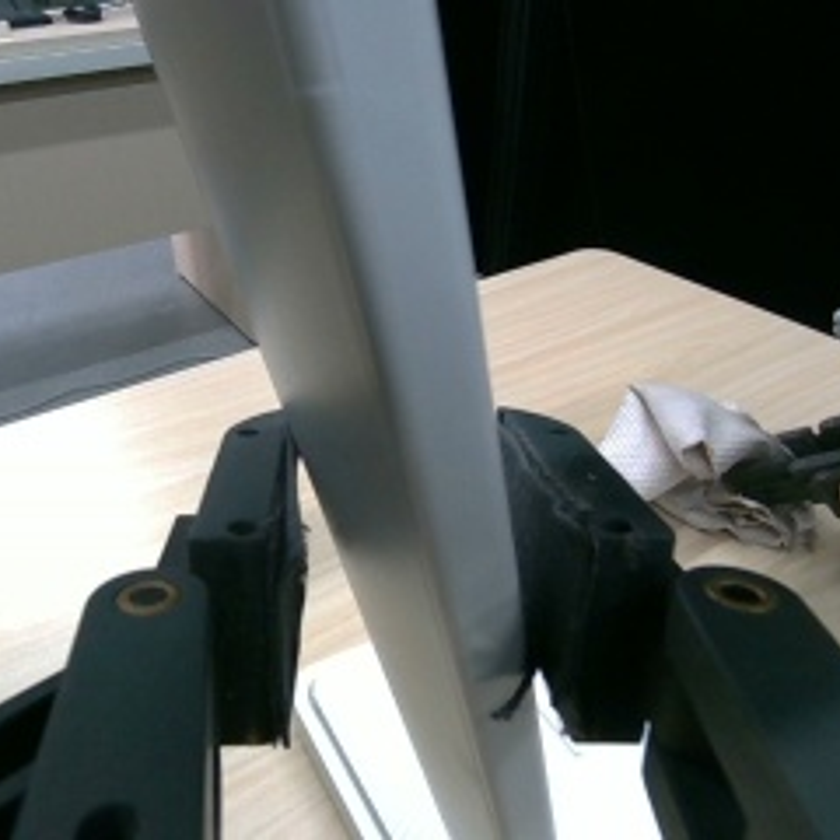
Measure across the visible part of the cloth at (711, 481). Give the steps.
Real size ≈ 6.1 cm
Endpoints: (689, 524), (747, 416)
Size in the image = √((747 - 689)² + (524 - 416)²) = 123 px
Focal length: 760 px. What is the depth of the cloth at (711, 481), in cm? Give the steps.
Depth = focal length · real size / size in the image = 760 · 6.1 / 123 = 37.7 cm
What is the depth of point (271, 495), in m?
0.083
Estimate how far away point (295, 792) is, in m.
0.277
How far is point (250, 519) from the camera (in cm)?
7.8
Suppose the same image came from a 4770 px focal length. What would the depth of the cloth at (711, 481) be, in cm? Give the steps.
Depth = focal length · real size / size in the image = 4770 · 6.1 / 123 = 236.6 cm
